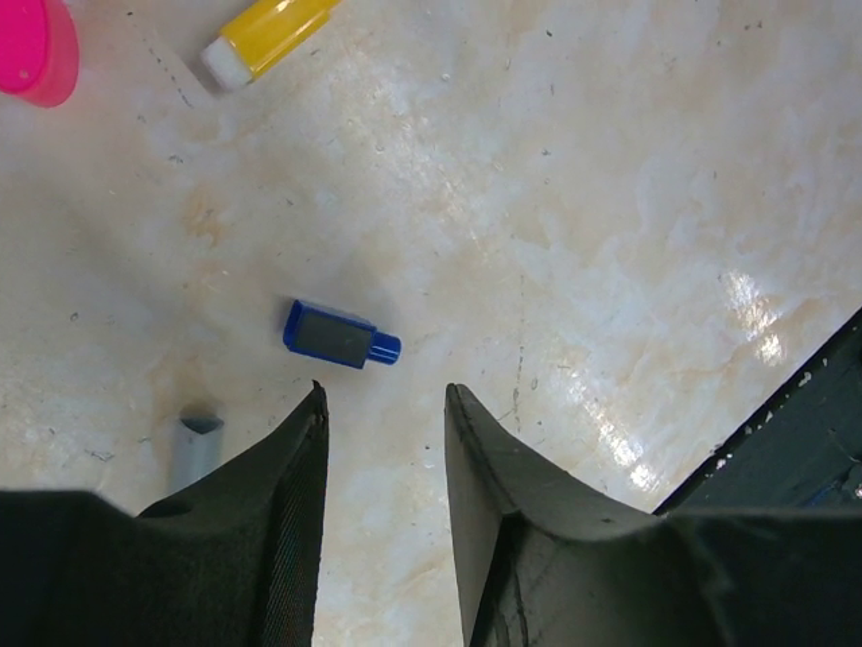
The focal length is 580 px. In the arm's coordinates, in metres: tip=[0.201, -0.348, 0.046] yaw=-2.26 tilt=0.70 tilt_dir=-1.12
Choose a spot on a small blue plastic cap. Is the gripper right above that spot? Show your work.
Small blue plastic cap: at (387, 344)
Going straight down, the gripper lands at: (365, 373)
Offset right in the picture ≈ 0.008 m
Offset up in the picture ≈ 0.006 m
Picture right, in the arm's axes = (cos(yaw), sin(yaw)) = (cos(-2.26), sin(-2.26)) = (-0.636, -0.772)
Picture up, in the arm's axes = (-sin(yaw), cos(yaw)) = (0.772, -0.636)
Move = offset right · picture right + offset up · picture up = 0.008 · (-0.636, -0.772) + 0.006 · (0.772, -0.636) = (0.000, -0.010) m
Goal = tip + move = (0.201, -0.348) + (0.000, -0.010) = (0.201, -0.358) m
Distance to move = √(0.000² + (-0.010)²) = 0.010 m
Lined up (within 0.02 m)? 0.010 < 0.02, so yes
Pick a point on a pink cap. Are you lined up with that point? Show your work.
Pink cap: at (14, 33)
Going straight down, the gripper lands at: (365, 373)
Offset right in the picture ≈ -0.074 m
Offset up in the picture ≈ 0.080 m
Picture right, in the arm's axes = (cos(yaw), sin(yaw)) = (cos(-2.26), sin(-2.26)) = (-0.636, -0.772)
Picture up, in the arm's axes = (-sin(yaw), cos(yaw)) = (0.772, -0.636)
Move = offset right · picture right + offset up · picture up = -0.074 · (-0.636, -0.772) + 0.080 · (0.772, -0.636) = (0.109, 0.006) m
Goal = tip + move = (0.201, -0.348) + (0.109, 0.006) = (0.310, -0.342) m
Distance to move = √(0.109² + 0.006²) = 0.109 m
Lined up (within 0.02 m)? 0.109 ≥ 0.02, so no
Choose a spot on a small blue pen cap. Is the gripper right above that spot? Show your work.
Small blue pen cap: at (332, 336)
Going straight down, the gripper lands at: (365, 373)
Offset right in the picture ≈ -0.010 m
Offset up in the picture ≈ 0.012 m
Picture right, in the arm's axes = (cos(yaw), sin(yaw)) = (cos(-2.26), sin(-2.26)) = (-0.636, -0.772)
Picture up, in the arm's axes = (-sin(yaw), cos(yaw)) = (0.772, -0.636)
Move = offset right · picture right + offset up · picture up = -0.010 · (-0.636, -0.772) + 0.012 · (0.772, -0.636) = (0.016, 0.000) m
Goal = tip + move = (0.201, -0.348) + (0.016, 0.000) = (0.217, -0.348) m
Distance to move = √(0.016² + 0.000²) = 0.016 m
Lined up (within 0.02 m)? 0.016 < 0.02, so yes
